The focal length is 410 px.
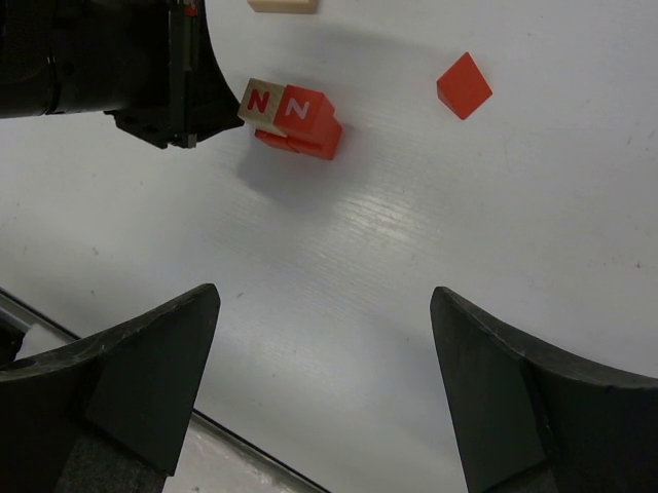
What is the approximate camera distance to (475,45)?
30.4 centimetres

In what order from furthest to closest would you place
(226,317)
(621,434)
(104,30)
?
1. (226,317)
2. (104,30)
3. (621,434)

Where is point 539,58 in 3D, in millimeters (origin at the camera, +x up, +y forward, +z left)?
(135, 291, -147)

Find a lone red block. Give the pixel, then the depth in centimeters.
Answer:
(465, 85), 29.1 centimeters

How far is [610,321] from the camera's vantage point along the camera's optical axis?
269 mm

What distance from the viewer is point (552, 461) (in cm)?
6.6

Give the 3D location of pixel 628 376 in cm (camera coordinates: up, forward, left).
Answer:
(-2.4, 7.1, -5.1)

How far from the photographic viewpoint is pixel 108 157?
39.3 cm

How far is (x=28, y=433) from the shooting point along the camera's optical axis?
0.198 ft

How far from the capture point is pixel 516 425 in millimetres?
78

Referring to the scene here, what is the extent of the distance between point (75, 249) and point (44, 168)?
0.314 feet

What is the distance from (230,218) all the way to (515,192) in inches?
9.09

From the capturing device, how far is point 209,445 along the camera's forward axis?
341mm

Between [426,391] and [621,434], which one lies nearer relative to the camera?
[621,434]

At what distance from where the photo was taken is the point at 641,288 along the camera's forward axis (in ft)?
0.870

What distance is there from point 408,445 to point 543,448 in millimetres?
260

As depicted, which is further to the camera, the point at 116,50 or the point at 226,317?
the point at 226,317

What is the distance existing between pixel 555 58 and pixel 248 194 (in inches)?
10.21
